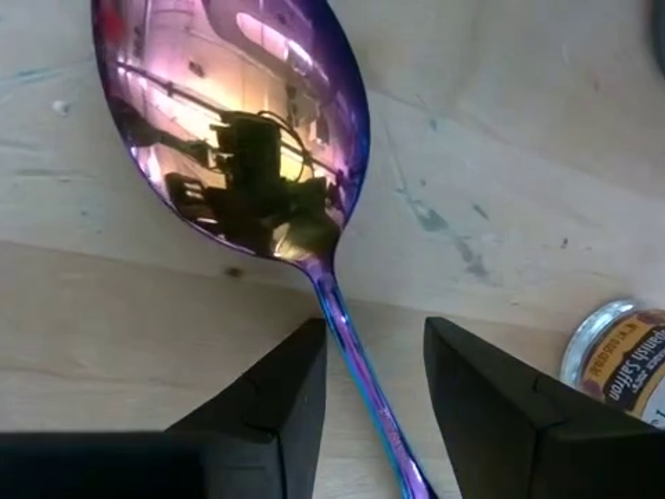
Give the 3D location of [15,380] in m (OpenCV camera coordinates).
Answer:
(-0.062, 0.026, 0.087)

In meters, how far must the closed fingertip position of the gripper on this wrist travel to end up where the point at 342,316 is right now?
0.011

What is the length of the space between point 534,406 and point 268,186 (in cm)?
5.5

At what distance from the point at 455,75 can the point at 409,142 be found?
1.7cm

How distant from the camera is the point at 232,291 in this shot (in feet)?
0.315

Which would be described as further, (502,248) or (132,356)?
(502,248)

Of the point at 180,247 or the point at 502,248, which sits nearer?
the point at 180,247

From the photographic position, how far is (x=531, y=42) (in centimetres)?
10.1

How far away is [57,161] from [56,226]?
0.012m

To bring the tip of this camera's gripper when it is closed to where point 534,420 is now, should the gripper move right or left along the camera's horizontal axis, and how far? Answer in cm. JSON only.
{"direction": "right", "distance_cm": 1.8}

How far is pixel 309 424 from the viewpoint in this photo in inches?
3.10

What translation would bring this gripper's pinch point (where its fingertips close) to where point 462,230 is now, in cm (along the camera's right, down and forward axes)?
(2.3, -2.5, 0.1)

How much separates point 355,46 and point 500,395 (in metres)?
0.069

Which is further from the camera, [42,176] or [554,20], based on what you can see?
[554,20]

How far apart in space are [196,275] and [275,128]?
35 millimetres

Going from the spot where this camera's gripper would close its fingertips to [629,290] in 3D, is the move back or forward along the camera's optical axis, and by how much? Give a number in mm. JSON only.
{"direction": "forward", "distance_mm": 29}

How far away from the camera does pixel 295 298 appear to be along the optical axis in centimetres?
10.2

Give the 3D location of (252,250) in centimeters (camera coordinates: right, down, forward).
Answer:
(-1.5, 0.0, 8.3)

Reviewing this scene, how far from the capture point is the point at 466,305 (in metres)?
0.119

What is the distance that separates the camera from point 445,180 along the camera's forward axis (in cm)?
10.5

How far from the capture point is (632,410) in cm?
11.9

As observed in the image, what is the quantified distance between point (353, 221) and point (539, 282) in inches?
2.37

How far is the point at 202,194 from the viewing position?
0.255 feet

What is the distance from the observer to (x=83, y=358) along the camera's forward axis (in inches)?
3.54

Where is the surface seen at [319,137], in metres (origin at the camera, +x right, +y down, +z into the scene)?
(-0.002, -0.020, 0.081)
